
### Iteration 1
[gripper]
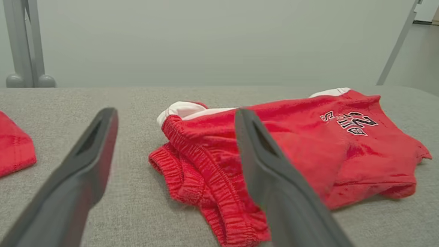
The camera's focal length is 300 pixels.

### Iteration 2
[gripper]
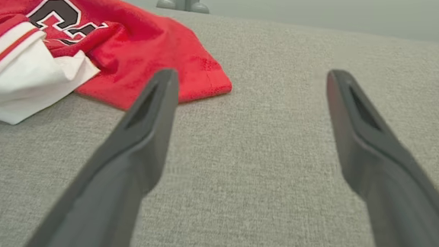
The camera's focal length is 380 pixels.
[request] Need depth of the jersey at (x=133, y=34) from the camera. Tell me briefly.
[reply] It's roughly 30.9 centimetres from the lens.
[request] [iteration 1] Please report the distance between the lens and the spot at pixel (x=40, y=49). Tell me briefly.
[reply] That's 58.1 centimetres.
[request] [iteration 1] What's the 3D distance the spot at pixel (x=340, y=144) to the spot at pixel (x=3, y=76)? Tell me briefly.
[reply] About 67.0 centimetres apart.
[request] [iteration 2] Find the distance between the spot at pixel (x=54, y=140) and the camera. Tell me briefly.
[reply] The camera is 25.0 centimetres from the spot at pixel (x=54, y=140).
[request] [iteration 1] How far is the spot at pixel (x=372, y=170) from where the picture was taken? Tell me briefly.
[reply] Estimated at 27.2 centimetres.
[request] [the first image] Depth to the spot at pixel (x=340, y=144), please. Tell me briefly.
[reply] 25.6 centimetres or so.
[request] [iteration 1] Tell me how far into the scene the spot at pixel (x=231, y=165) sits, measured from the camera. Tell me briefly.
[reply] I'd estimate 22.7 centimetres.
